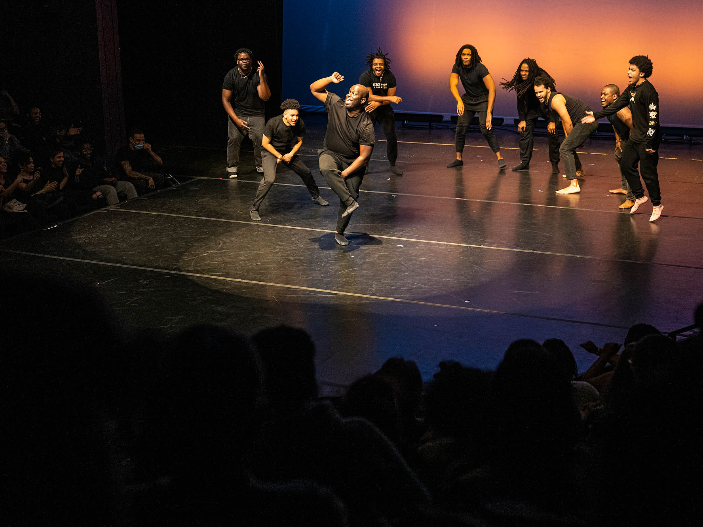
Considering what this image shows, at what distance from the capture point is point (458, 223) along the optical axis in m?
7.13

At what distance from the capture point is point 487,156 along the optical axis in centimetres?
1130

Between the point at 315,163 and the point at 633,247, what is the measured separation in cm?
526

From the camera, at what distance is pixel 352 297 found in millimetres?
5008

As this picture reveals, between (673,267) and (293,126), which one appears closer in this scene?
(673,267)

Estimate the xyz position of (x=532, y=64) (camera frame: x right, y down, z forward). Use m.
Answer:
(2.50, -2.75, 9.37)

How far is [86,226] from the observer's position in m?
6.82

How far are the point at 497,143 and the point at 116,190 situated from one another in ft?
17.5

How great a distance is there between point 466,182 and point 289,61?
9.06m

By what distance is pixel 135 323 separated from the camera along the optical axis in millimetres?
4483

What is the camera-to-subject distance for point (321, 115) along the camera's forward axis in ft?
53.6

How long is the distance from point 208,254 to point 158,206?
6.54ft

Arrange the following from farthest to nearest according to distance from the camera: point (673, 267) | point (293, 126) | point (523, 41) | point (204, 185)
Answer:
point (523, 41), point (204, 185), point (293, 126), point (673, 267)

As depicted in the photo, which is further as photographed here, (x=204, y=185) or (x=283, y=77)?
(x=283, y=77)

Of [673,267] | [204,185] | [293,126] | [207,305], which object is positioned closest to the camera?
[207,305]

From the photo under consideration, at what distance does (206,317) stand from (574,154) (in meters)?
5.86

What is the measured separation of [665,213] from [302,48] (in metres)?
11.2

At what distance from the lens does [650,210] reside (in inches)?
304

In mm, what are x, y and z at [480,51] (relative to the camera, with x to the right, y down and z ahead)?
(2854, -4690, 14996)

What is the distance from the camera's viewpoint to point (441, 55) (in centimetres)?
1542

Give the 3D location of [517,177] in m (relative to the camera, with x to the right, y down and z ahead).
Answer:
(2.32, -1.20, 9.48)

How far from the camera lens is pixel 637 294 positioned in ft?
16.6

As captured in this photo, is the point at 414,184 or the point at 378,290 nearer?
the point at 378,290
